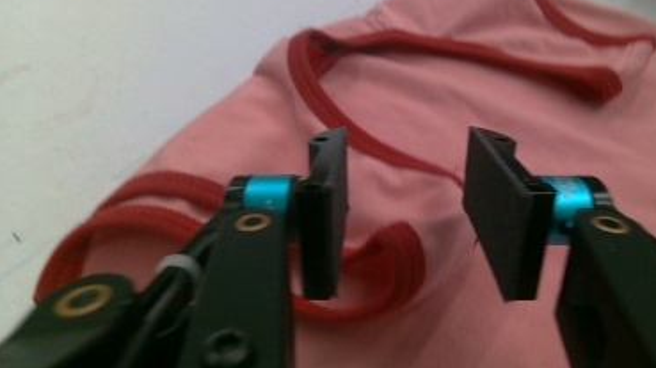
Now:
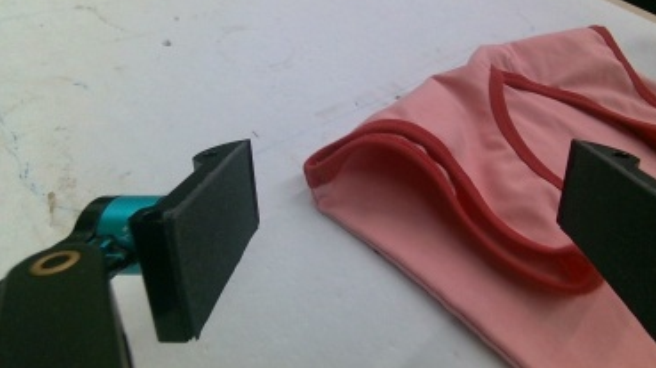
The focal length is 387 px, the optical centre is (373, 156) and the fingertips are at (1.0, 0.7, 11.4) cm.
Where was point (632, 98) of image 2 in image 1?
[544, 32]
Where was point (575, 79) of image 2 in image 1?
[469, 22]
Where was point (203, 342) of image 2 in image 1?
out of view
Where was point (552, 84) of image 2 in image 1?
[442, 34]
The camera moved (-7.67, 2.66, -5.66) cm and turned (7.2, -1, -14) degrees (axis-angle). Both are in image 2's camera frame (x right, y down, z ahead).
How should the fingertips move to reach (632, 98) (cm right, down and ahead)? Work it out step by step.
Same point in image 1: (544, 32)
Lens distortion: small
With the camera's turn undone = (544, 32) rotated by (-7.2, 1, 14) degrees = (566, 127)
Parallax in x = 566 - 632 = -66 px
Pixels from centre = 566 - 373 = 193 px
Depth = (focal length * move right - pixels from centre * move ahead) / parallax = (387 * (-7.67) - 193 * (-5.66)) / (-66) = (-2968.29 - (-1092.38)) / (-66) = -1875.91 / (-66) = 28.4 cm
Right of the camera = (x - centre x) * depth / focal length = (632 - 373) * 28.4 / 387 = 19.0 cm
Down from the camera = (y - centre y) * depth / focal length = (98 - 156) * 28.4 / 387 = -4.3 cm
From the fingertips = (right, down, depth) - fingertips = (19.0, -4.3, 28.4) - (1.0, 0.7, 11.4) = (18.0, -5.0, 17.0) cm
Is that point where the fingertips would close? no
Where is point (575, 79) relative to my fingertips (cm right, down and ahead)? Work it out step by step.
Same point in image 1: (469, 22)
Lens distortion: small
With the camera's turn undone = (469, 22) rotated by (-7.2, 1, 14) degrees = (496, 100)
Parallax in x = 496 - 575 = -79 px
Pixels from centre = 496 - 373 = 123 px
Depth = (focal length * move right - pixels from centre * move ahead) / parallax = (387 * (-7.67) - 123 * (-5.66)) / (-79) = (-2968.29 - (-696.18)) / (-79) = -2272.11 / (-79) = 28.8 cm
Right of the camera: about 15.2 cm
Down from the camera: about -5.8 cm
From the fingertips = (right, down, depth) - fingertips = (15.2, -5.8, 28.8) - (1.0, 0.7, 11.4) = (14.2, -6.5, 17.4) cm
Is that point where the fingertips would close? no
